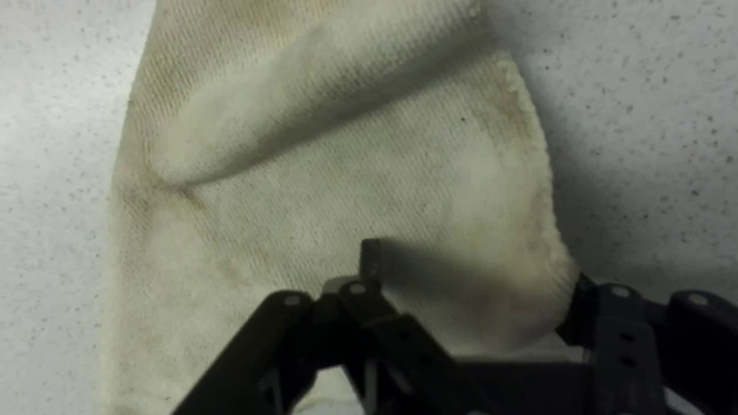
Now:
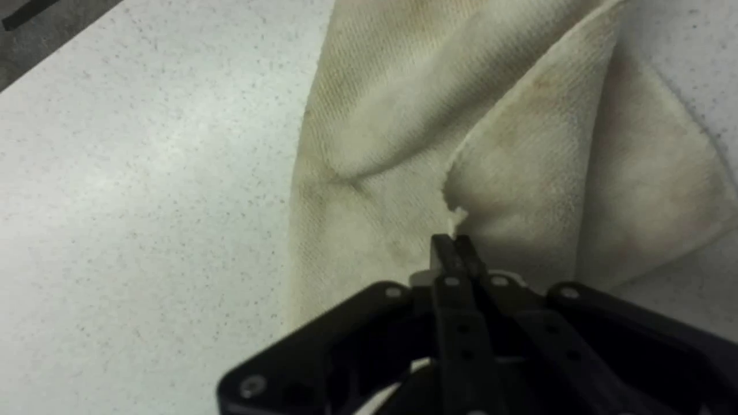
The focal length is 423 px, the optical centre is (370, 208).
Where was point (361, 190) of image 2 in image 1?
[193, 198]
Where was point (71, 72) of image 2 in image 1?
out of view
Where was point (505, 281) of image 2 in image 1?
on the gripper
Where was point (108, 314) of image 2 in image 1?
out of view
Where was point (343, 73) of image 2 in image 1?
[172, 61]
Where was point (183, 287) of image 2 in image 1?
out of view
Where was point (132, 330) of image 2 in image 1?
out of view
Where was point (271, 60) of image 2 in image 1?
[97, 31]
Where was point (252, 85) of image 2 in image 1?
[75, 58]
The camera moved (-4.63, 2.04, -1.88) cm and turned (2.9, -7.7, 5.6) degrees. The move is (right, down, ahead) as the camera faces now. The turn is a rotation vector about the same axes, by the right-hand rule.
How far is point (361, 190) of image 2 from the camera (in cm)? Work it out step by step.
In image 1: (193, 198)
Lens distortion: small
Corrected for the turn = (193, 198) rotated by (-2.9, 7.7, -5.6) degrees = (257, 233)
Disparity in x = 257 - 361 = -104 px
Pixels from centre = 257 - 370 = -113 px
Depth = (focal length * move right - pixels from centre * move ahead) / disparity = (423 * (-4.63) - (-113) * (-1.88)) / (-104) = (-1958.49 - 212.44) / (-104) = -2170.93 / (-104) = 20.9 cm
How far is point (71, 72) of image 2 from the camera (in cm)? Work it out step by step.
In image 1: out of view, so can't triangulate
Depth: about 25.6 cm
